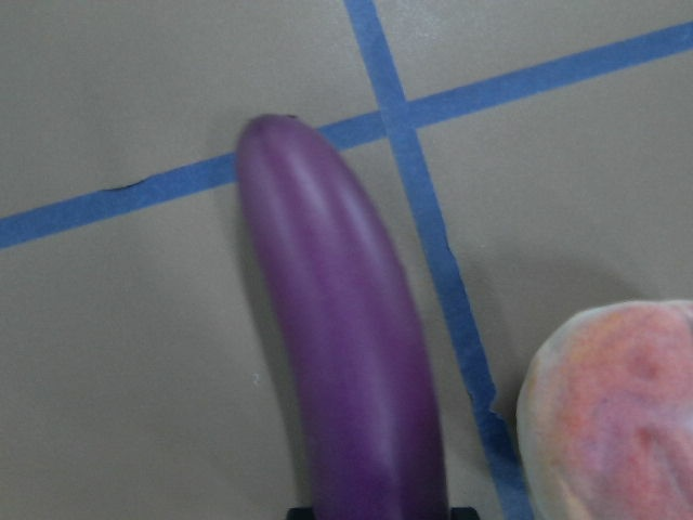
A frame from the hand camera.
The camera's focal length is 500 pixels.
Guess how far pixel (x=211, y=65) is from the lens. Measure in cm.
Roughly 17.3 cm.

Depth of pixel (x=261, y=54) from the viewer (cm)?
Roughly 17.4 cm.

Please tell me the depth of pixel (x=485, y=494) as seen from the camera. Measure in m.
Roughly 0.167 m.

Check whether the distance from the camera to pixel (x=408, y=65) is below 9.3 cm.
No.

